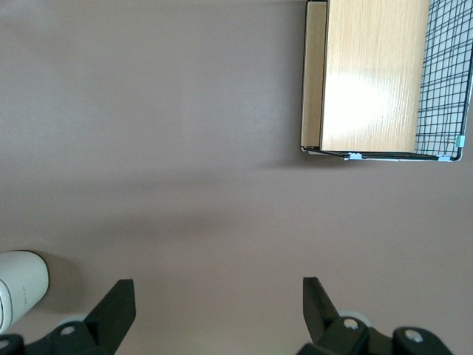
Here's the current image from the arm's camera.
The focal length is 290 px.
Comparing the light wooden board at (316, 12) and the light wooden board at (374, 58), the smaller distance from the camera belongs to the light wooden board at (374, 58).
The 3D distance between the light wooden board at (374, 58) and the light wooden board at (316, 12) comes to 18.1 centimeters.
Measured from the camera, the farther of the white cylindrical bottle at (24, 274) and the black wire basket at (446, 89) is the white cylindrical bottle.
